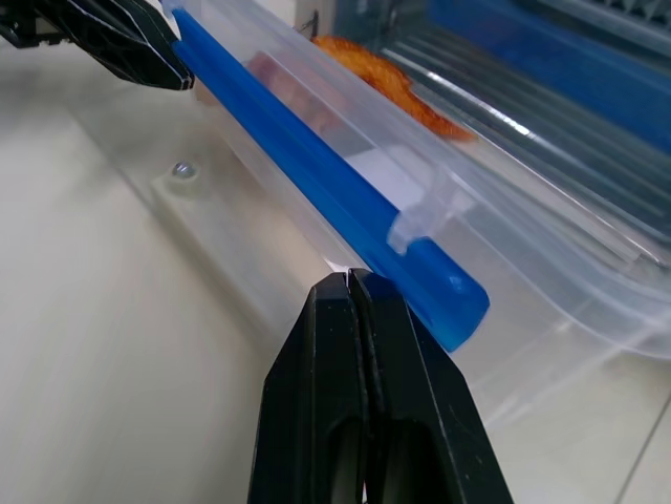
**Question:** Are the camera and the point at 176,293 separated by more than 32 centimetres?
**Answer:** no

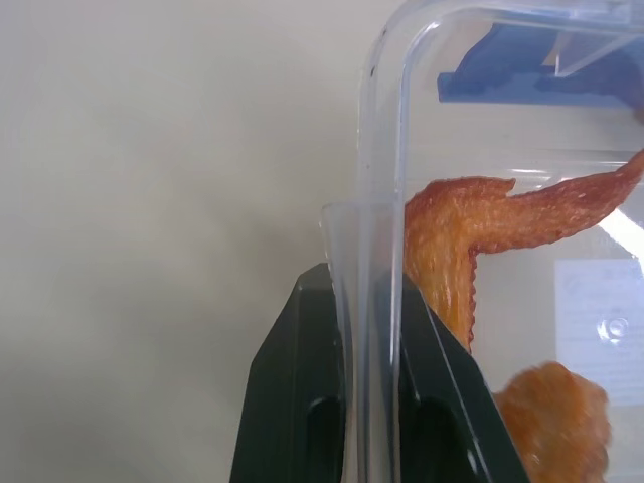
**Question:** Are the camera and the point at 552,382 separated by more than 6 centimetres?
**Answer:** yes

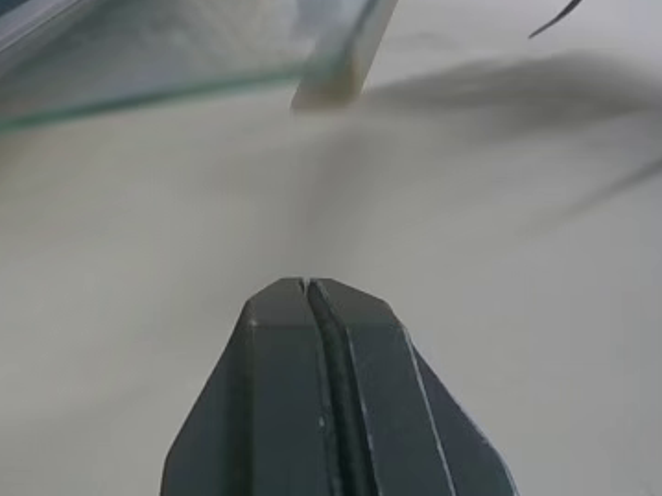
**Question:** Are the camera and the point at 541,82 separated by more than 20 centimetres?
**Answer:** yes

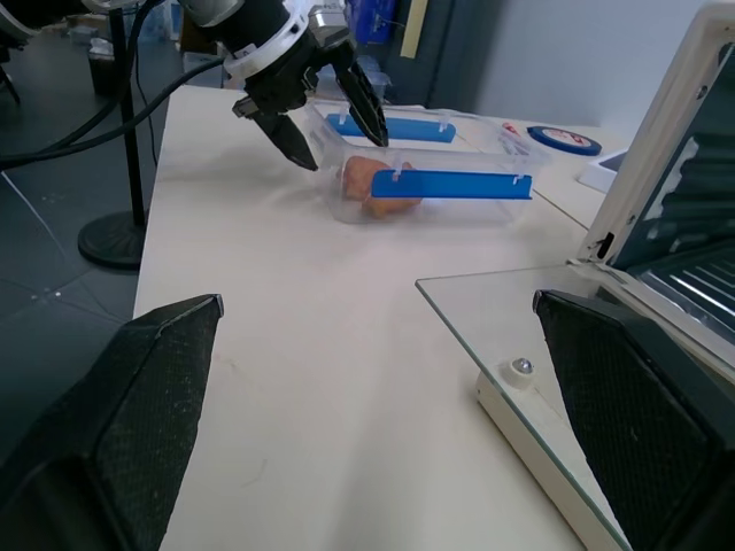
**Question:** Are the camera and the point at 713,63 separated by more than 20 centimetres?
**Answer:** yes

